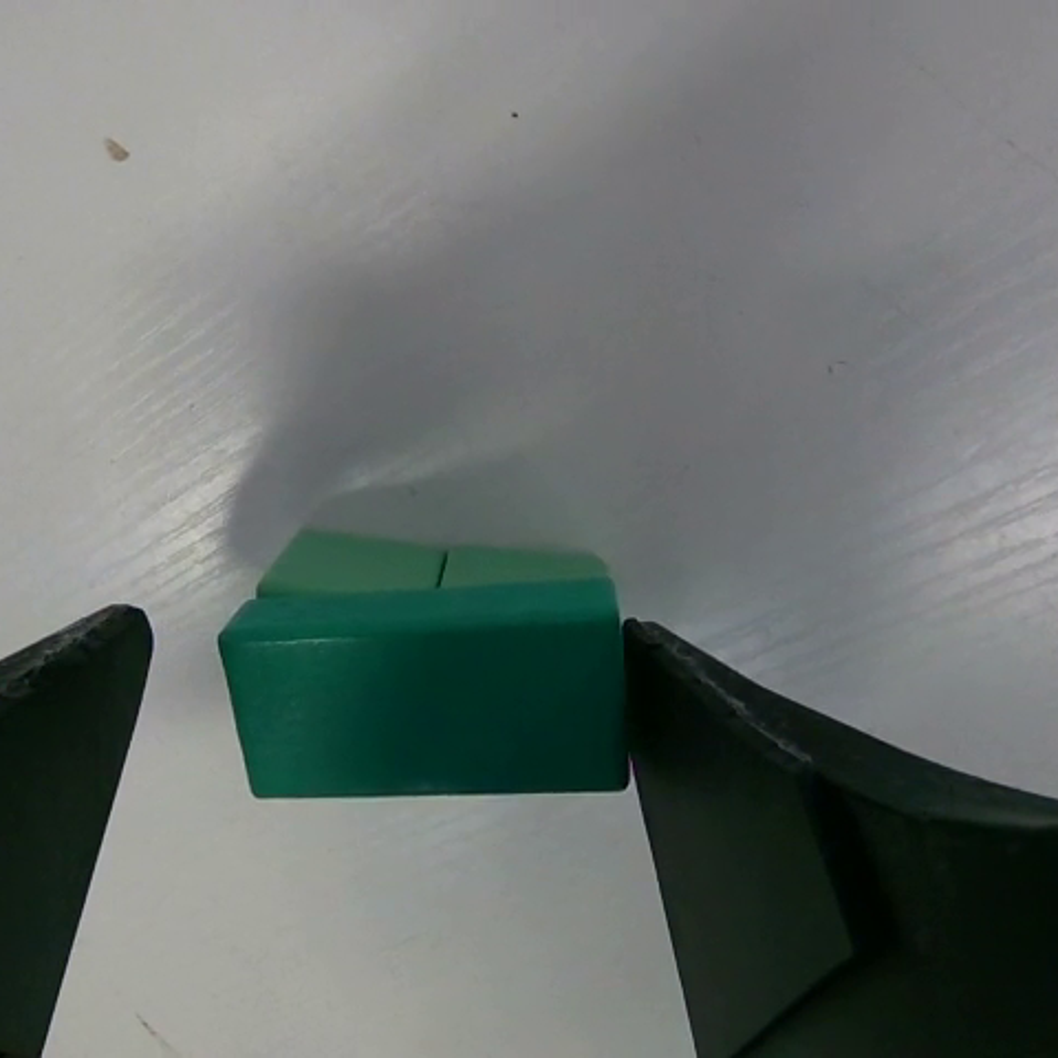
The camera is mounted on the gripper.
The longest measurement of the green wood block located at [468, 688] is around 58 mm.
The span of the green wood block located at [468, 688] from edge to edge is 30 mm.
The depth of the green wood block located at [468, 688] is 126 mm.
